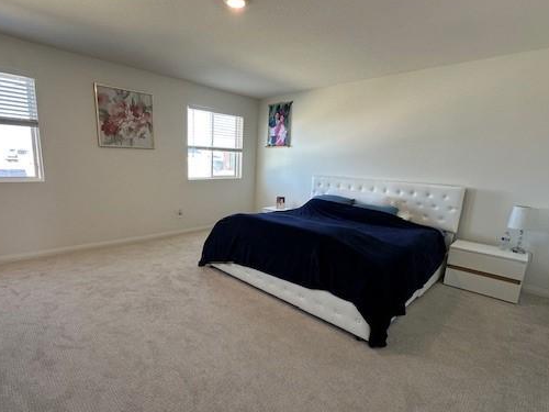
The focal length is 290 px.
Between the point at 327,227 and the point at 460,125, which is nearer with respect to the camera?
the point at 327,227

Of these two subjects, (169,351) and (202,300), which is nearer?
(169,351)

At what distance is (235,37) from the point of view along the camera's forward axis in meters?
2.80

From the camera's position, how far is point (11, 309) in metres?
2.09

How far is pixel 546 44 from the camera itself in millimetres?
2930

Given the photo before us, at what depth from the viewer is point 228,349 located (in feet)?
6.09

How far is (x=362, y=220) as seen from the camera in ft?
11.5

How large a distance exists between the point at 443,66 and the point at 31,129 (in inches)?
185

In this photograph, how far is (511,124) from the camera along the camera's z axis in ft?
10.6

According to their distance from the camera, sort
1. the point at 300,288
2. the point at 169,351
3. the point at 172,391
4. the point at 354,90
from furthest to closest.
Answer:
the point at 354,90, the point at 300,288, the point at 169,351, the point at 172,391

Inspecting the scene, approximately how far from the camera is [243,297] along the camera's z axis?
2.60 metres

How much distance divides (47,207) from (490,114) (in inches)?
199

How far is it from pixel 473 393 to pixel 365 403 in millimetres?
650

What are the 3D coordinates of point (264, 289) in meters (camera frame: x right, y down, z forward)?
(-0.12, 0.80, 2.71)

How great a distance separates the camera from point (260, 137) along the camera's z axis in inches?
219

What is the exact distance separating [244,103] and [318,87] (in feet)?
4.61

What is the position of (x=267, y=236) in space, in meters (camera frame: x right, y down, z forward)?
(-0.09, 0.29, 2.69)

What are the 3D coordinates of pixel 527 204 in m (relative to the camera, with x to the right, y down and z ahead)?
(2.52, 0.00, 3.17)

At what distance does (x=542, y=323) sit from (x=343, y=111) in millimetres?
3243

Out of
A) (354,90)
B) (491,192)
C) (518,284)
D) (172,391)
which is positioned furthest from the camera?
(354,90)

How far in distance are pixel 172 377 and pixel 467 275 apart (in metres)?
2.94

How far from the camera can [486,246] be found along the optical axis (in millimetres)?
3250
